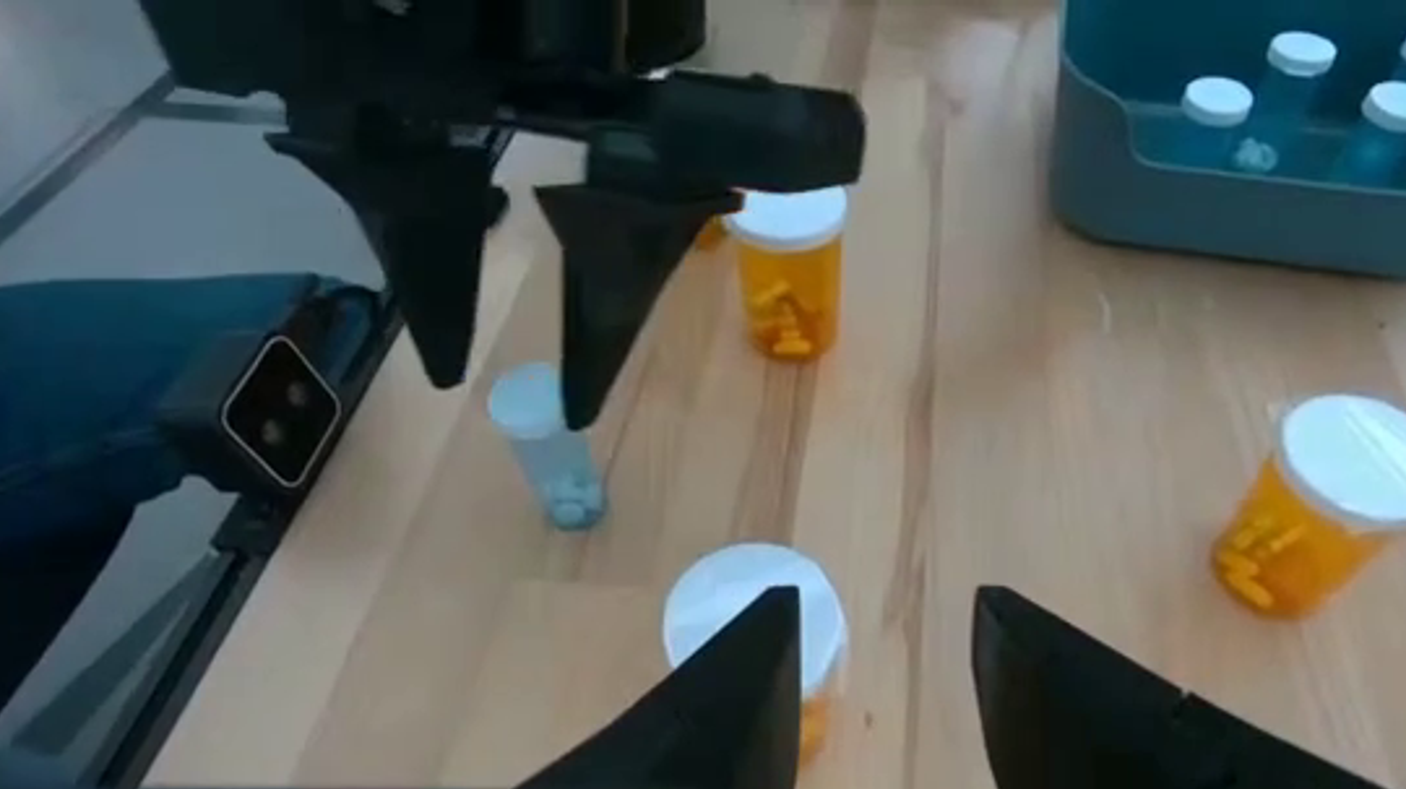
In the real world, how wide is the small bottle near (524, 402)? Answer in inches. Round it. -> approx. 1 in
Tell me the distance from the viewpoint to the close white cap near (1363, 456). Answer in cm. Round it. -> approx. 23 cm
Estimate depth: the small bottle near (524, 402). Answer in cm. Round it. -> approx. 26 cm
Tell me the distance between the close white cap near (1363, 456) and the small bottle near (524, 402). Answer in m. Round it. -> approx. 0.24 m
